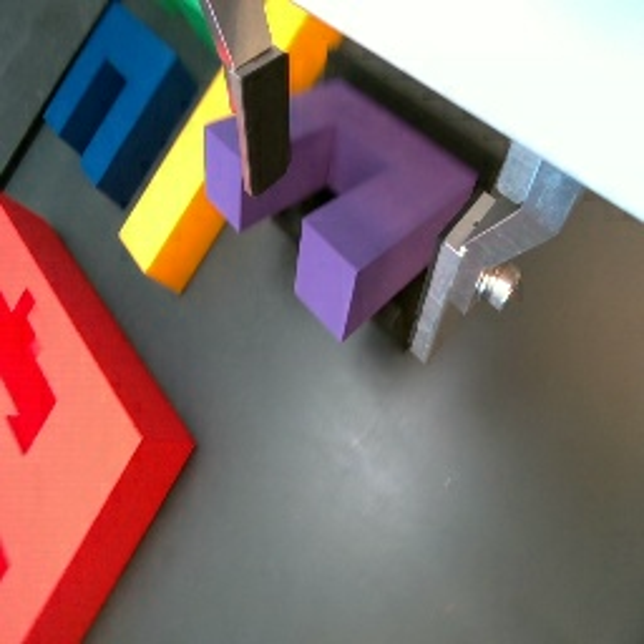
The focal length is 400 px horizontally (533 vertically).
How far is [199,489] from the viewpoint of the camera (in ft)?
0.842

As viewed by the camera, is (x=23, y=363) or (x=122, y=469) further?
(x=23, y=363)

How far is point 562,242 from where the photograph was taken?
214mm

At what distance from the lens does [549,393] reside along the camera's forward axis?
0.202 meters

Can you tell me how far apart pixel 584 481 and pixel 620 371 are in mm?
45

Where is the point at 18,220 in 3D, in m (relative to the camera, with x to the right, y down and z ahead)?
(-0.231, -0.061, 0.304)

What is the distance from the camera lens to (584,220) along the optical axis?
0.698 ft

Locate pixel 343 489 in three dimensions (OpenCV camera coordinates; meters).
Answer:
(0.017, 0.071, 0.227)

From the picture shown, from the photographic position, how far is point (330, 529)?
0.738ft

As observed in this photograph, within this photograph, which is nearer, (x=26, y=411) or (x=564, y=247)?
(x=564, y=247)

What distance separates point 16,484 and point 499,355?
290 millimetres

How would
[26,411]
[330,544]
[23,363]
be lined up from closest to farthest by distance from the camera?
1. [330,544]
2. [26,411]
3. [23,363]

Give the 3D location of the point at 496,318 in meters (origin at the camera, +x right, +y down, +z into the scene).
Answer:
(0.101, -0.003, 0.218)

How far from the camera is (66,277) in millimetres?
294

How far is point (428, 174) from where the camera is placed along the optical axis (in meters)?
0.198

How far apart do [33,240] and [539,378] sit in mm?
353

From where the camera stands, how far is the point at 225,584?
0.783 ft

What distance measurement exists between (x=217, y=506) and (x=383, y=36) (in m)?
0.228

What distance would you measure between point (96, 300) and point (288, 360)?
0.167 meters

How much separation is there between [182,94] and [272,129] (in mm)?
202

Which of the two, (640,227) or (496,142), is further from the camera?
(496,142)

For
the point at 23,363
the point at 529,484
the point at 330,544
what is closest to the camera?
the point at 529,484

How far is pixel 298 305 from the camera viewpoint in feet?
0.852
